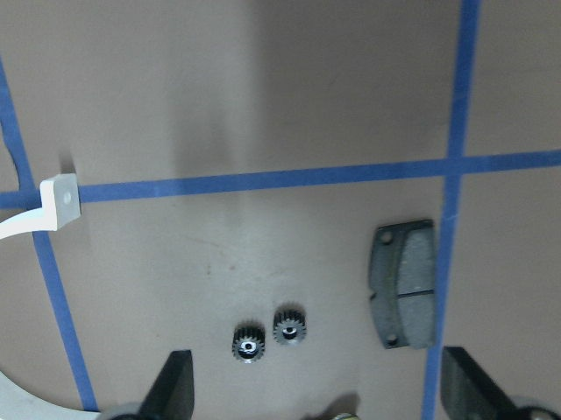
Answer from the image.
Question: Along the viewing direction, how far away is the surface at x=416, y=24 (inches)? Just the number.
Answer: 8.2

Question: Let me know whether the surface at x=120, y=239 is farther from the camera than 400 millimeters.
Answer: no

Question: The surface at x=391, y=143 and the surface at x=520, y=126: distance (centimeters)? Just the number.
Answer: 7.4

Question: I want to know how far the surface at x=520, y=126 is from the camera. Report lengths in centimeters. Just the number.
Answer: 23.0

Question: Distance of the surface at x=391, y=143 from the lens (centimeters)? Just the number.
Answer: 23.0

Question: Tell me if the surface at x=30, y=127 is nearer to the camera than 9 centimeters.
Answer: no

